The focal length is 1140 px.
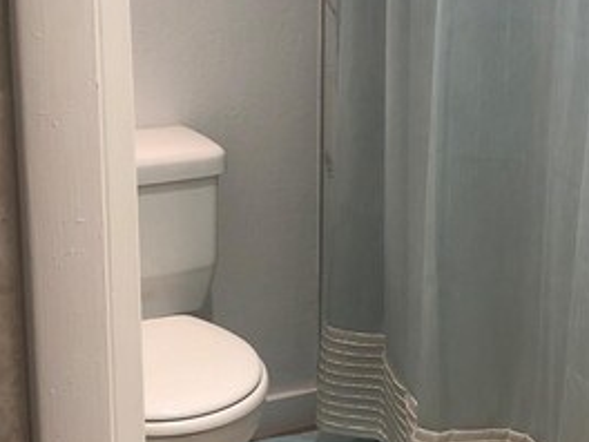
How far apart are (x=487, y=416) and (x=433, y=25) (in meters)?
0.71

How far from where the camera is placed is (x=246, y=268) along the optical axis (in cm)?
262

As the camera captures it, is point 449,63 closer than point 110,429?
No

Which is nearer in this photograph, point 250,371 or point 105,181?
point 105,181

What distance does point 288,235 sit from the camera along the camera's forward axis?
264 cm

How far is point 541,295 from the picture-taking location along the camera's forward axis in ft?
6.25

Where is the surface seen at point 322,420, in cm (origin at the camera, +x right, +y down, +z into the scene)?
(6, 44, 256)

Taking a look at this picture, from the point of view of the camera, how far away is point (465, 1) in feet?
6.10

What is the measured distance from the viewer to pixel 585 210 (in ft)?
5.23

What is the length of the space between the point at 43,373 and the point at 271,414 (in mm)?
2067

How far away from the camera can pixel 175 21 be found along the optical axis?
2386 millimetres

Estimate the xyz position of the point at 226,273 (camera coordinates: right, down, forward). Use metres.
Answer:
(-0.15, 0.12, 2.60)

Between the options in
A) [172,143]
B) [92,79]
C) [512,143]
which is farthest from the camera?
[172,143]

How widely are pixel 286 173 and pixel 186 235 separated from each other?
370 mm

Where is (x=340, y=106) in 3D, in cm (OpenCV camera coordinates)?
(10, -24, 238)

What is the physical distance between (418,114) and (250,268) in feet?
2.23

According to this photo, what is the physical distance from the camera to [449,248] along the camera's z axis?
6.47 ft

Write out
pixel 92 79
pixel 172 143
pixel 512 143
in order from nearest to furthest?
pixel 92 79 → pixel 512 143 → pixel 172 143

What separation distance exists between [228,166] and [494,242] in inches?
30.4

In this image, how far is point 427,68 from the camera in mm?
2071

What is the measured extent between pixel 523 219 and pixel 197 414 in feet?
2.09

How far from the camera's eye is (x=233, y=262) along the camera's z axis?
8.52ft

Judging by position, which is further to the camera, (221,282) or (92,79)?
(221,282)
